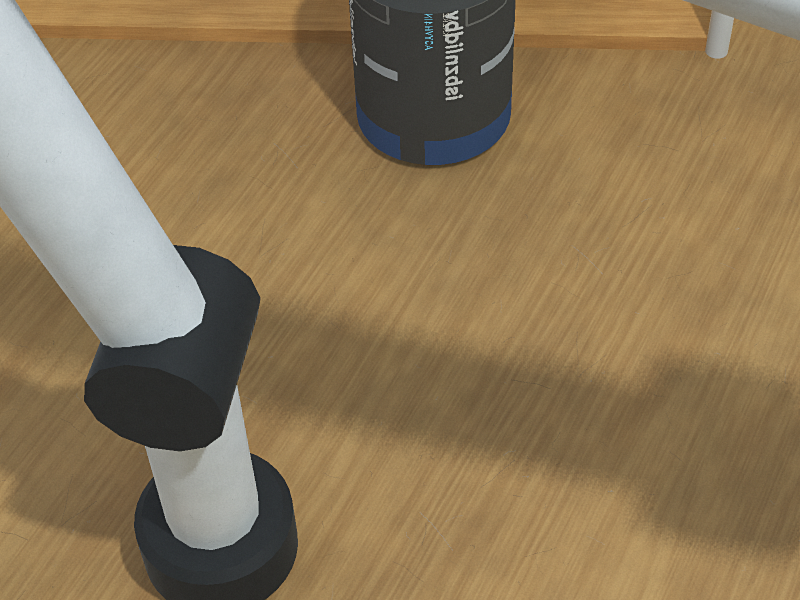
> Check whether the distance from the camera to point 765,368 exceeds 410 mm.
yes
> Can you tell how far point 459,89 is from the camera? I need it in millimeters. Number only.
771
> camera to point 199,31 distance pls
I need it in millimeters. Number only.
885
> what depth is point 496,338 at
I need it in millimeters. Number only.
741
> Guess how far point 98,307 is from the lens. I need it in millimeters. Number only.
509
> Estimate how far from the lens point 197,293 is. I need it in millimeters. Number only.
534
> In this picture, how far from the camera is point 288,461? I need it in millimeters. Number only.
698
